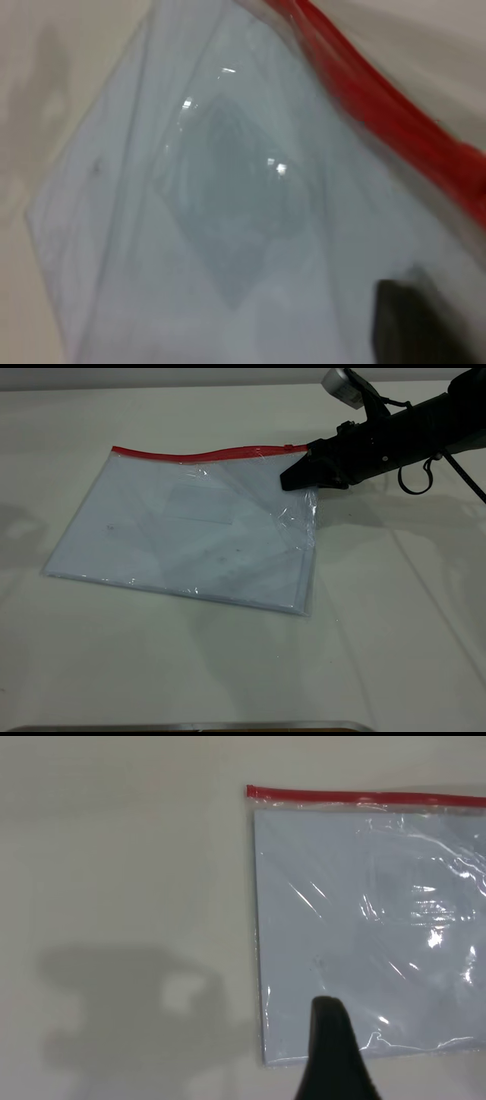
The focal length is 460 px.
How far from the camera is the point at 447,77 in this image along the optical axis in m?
0.154

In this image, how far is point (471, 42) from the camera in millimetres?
151

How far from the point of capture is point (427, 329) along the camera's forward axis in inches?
3.78

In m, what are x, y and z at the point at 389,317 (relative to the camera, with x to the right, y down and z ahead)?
(0.035, 0.031, 0.110)

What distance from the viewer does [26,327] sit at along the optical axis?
310 mm

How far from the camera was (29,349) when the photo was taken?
0.993ft

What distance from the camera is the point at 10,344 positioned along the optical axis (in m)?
0.320

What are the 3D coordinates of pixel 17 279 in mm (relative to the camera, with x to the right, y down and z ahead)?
(-158, 67, 333)

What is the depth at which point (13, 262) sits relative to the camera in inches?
13.44

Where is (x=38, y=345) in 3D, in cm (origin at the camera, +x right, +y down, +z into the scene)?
(-12.7, 10.2, 29.5)

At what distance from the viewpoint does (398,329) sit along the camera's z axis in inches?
3.87

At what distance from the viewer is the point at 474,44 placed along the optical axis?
0.150 m
